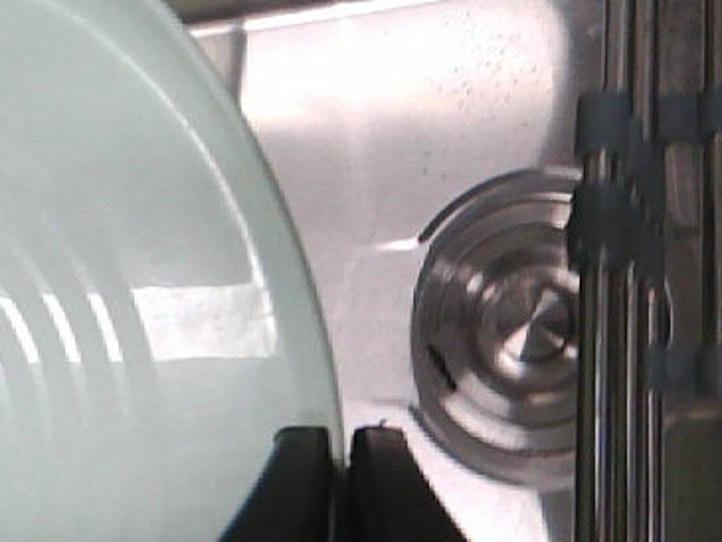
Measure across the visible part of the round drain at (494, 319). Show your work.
Physical span ≈ 13.2 cm
Endpoints: (494, 180), (494, 477)
Apparent span = 477 - 180 = 297 px
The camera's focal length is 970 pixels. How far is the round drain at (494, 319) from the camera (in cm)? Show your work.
Depth = focal length * physical span / apparent span = 970 * 13.2 / 297 = 43.1 cm
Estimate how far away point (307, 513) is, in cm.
9.3
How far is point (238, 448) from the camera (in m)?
0.153
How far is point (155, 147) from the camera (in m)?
0.159
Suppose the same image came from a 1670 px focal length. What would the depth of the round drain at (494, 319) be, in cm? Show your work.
Depth = focal length * physical span / apparent span = 1670 * 13.2 / 297 = 74.2 cm
